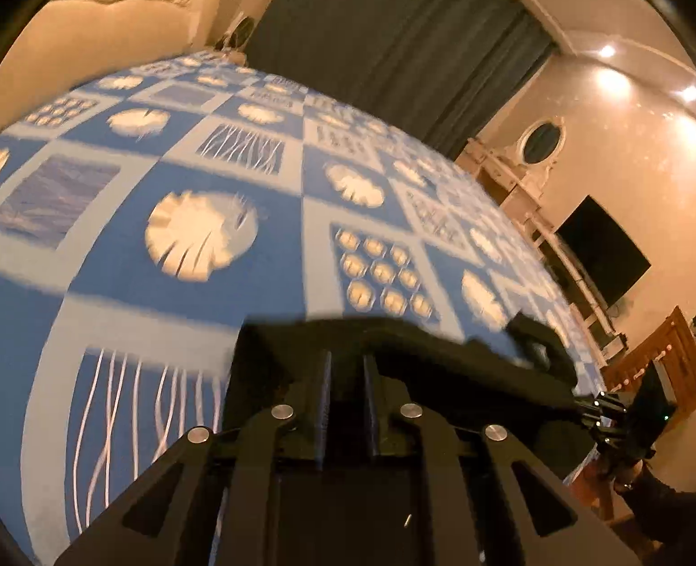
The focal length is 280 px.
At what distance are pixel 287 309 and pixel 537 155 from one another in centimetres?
275.3

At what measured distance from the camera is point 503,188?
2060mm

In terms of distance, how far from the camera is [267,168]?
40.5 cm

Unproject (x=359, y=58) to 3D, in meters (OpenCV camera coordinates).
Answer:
(0.132, -2.412, 2.236)

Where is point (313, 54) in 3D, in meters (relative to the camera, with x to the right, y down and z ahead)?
(-0.346, -2.340, 2.087)

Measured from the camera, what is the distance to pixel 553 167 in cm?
173.5

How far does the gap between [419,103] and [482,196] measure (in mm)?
2351

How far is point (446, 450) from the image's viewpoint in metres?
0.060

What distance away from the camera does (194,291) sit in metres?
0.202

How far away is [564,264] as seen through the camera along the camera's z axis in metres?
1.516

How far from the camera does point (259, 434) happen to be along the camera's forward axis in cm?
6.5

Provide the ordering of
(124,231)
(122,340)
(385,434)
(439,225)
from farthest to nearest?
(439,225) > (124,231) > (122,340) > (385,434)

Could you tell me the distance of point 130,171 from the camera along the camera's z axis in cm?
25.5

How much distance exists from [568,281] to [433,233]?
5.544 ft

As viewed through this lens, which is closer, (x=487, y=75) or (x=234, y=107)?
(x=234, y=107)

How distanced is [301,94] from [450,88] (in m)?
2.634

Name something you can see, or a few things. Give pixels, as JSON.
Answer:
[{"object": "black pants", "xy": [436, 361]}]

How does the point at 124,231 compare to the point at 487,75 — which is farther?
the point at 487,75
